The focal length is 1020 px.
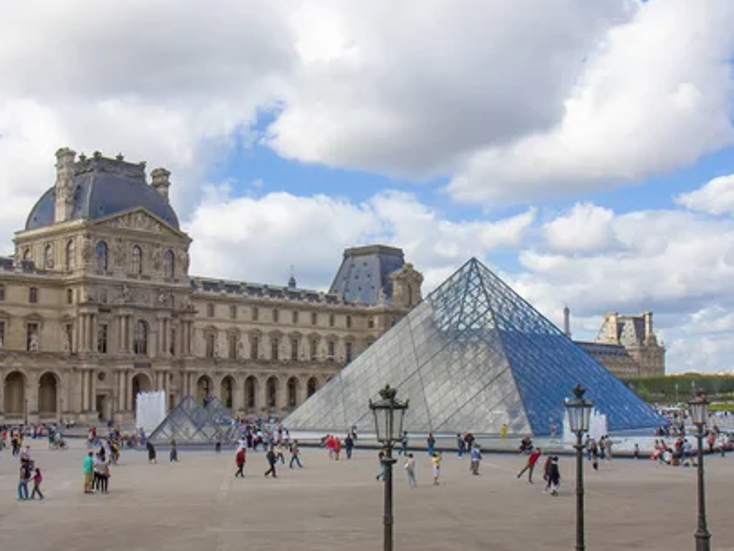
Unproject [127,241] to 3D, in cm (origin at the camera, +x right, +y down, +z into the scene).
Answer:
(-1644, -230, 6948)

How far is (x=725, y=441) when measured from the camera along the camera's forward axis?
41843 mm

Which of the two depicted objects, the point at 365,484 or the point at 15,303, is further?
the point at 15,303

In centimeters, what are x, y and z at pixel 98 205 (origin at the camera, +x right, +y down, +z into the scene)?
(-1825, -475, 6865)

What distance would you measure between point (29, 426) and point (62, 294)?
11738 mm

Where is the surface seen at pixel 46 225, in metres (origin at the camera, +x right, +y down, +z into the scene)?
(-22.44, -3.48, 70.40)

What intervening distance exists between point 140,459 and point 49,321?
109ft

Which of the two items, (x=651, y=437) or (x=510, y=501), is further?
(x=651, y=437)

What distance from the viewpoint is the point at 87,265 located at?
66.5 meters

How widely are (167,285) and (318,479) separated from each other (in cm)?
4658

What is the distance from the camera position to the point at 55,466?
31936mm

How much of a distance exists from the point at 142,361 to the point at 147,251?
25.4ft

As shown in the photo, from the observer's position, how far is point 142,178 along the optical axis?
242ft

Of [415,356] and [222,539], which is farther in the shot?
[415,356]

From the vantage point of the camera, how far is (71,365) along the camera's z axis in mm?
65539

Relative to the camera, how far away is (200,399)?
78.9 meters

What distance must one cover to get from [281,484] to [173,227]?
4982cm

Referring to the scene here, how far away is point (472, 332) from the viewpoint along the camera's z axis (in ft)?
157

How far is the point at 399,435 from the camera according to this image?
10.8 meters

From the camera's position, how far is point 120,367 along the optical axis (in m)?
67.8

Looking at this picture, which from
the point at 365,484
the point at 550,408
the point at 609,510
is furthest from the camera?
the point at 550,408

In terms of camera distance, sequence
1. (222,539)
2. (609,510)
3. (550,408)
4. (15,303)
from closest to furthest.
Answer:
(222,539)
(609,510)
(550,408)
(15,303)

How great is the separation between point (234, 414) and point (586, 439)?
45.9m
